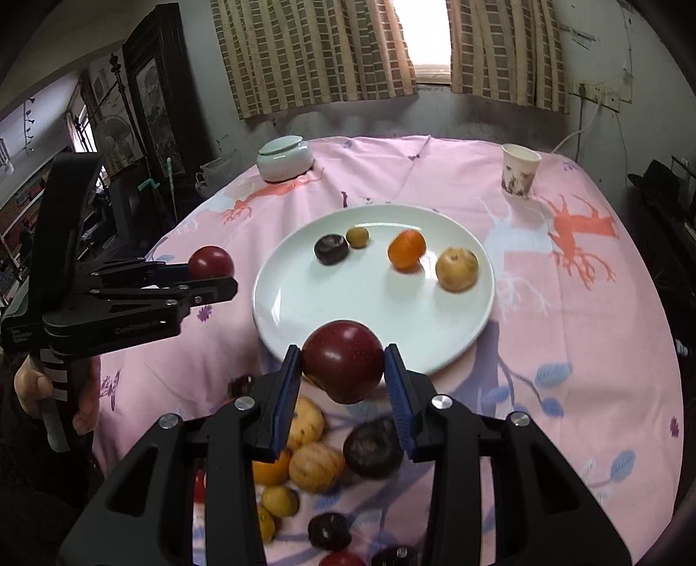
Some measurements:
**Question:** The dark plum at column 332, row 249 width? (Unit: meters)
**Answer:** Around 0.043 m across.

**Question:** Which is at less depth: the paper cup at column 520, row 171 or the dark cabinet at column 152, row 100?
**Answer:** Closer: the paper cup

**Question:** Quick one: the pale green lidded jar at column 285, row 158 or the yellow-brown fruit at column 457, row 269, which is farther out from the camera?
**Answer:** The pale green lidded jar, it's more distant.

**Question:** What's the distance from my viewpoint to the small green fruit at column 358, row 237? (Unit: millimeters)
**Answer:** 332 mm from the camera.

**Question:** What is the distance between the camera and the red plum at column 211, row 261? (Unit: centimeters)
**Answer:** I'd estimate 18.4 cm.

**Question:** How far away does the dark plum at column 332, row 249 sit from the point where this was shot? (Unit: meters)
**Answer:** Roughly 0.321 m from the viewpoint.

